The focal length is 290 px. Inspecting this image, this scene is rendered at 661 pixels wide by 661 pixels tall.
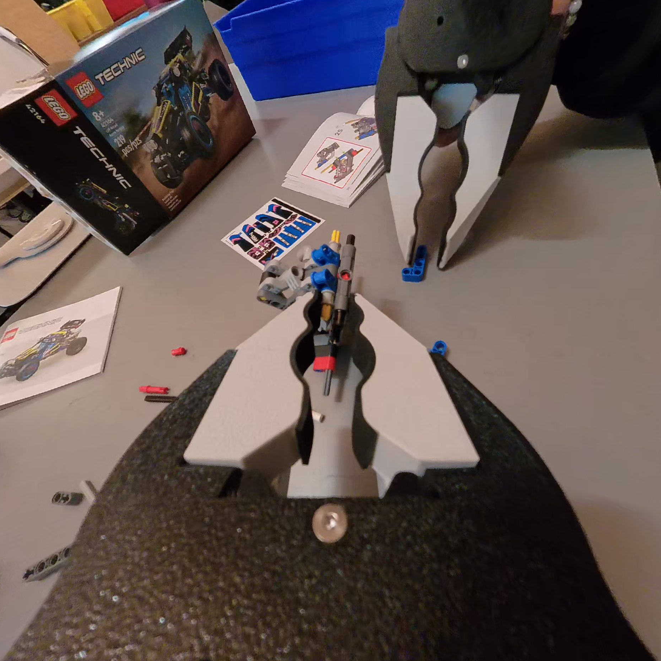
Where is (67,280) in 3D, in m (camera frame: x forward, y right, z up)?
(0.336, -0.310, 0.058)

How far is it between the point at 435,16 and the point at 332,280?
15.2cm

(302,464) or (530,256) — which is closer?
(302,464)

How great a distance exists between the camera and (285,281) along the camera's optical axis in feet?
0.50

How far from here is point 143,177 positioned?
0.31 metres

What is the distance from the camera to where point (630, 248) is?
18.8 centimetres

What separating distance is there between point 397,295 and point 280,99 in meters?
0.46

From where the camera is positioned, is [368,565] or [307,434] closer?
[368,565]

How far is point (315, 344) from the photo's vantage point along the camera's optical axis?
16.2 cm

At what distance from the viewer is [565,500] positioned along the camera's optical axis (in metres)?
0.06

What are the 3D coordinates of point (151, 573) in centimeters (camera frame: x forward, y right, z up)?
(4.5, -2.8, -3.7)

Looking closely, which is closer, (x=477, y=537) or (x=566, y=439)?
(x=477, y=537)

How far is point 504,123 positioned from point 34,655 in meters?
0.25

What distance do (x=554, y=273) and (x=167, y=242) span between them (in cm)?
37.2

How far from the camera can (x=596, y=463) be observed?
13.6 cm

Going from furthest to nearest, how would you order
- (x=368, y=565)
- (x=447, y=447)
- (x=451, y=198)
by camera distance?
(x=451, y=198)
(x=447, y=447)
(x=368, y=565)

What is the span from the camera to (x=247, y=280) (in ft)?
0.86

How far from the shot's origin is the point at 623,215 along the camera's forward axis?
0.20 meters

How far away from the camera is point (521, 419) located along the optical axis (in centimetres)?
15.3

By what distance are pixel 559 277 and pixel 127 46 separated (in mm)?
424

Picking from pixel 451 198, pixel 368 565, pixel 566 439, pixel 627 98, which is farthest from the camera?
pixel 627 98

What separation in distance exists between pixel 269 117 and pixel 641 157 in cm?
45.3

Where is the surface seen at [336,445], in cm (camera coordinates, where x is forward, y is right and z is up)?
(16.9, 0.3, -6.8)
